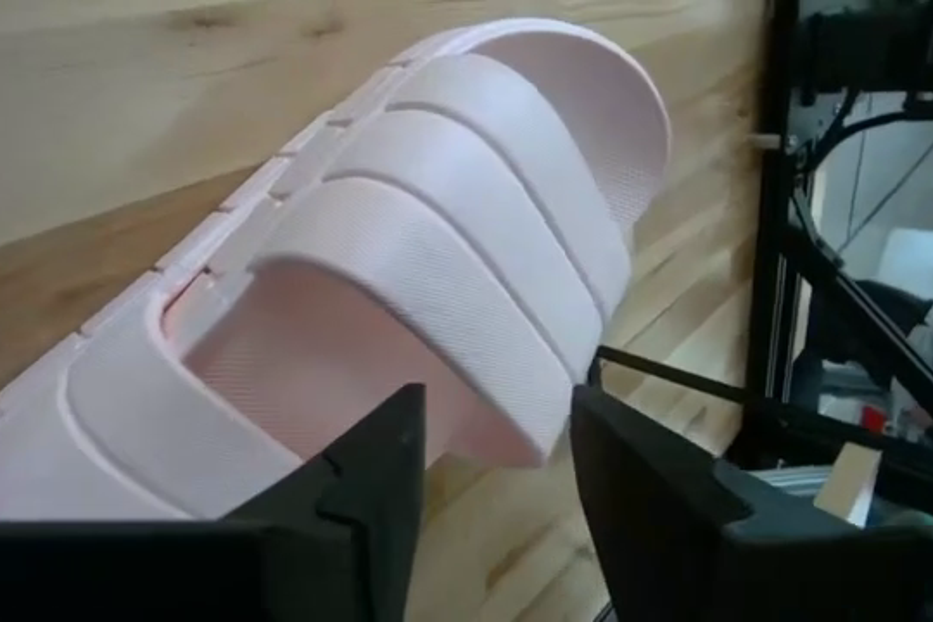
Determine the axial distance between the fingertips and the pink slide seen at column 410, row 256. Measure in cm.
1.6

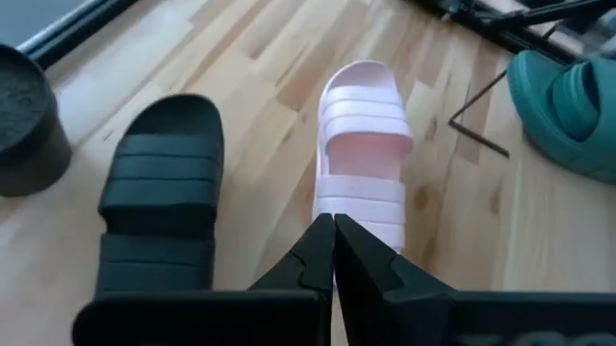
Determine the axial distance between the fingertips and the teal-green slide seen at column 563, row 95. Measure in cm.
18.0

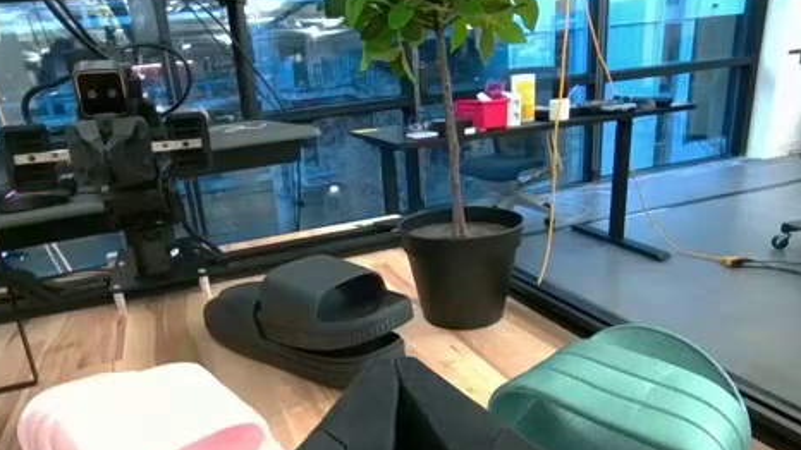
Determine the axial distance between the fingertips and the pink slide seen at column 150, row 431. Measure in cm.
14.3

